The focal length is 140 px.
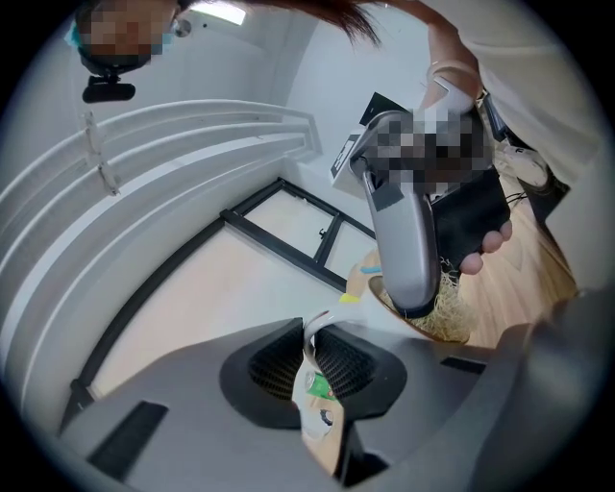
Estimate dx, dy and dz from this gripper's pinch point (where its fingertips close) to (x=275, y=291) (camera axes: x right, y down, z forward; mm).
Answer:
(-221, 243, 841)

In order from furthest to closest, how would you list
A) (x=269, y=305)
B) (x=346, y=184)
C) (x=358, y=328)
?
(x=269, y=305) > (x=346, y=184) > (x=358, y=328)

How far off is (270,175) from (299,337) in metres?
1.658

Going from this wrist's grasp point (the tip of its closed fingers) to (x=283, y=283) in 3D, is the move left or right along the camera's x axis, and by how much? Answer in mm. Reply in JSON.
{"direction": "left", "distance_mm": 170}

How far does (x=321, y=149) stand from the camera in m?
2.047

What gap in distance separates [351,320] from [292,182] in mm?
1770

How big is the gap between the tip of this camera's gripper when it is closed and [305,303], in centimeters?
91.8

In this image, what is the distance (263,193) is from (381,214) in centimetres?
153.2

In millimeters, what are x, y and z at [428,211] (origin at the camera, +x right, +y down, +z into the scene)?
(63, -19, 62)

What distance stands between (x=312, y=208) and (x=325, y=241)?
51.6 cm

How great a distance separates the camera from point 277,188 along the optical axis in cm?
156.7

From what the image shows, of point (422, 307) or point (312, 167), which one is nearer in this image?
point (422, 307)

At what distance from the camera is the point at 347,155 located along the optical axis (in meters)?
0.124

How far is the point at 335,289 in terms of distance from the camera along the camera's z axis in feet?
3.541

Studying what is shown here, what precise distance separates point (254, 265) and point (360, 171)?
1.022 metres

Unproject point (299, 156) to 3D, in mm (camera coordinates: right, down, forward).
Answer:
(-93, -1142, 1632)

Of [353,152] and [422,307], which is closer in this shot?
[422,307]

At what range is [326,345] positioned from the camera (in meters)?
0.086

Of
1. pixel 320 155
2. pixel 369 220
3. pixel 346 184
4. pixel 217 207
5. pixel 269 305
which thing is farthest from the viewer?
pixel 320 155

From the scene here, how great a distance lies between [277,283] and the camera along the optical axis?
0.990 m

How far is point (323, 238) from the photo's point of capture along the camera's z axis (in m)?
1.332

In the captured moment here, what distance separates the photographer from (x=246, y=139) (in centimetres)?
113.4

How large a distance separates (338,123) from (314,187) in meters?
1.223

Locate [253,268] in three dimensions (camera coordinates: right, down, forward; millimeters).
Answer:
(-383, 148, 1000)

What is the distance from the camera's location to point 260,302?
876mm

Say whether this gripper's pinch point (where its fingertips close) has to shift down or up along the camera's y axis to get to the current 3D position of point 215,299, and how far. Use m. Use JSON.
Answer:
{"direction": "down", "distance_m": 0.264}

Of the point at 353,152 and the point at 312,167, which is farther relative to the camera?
the point at 312,167
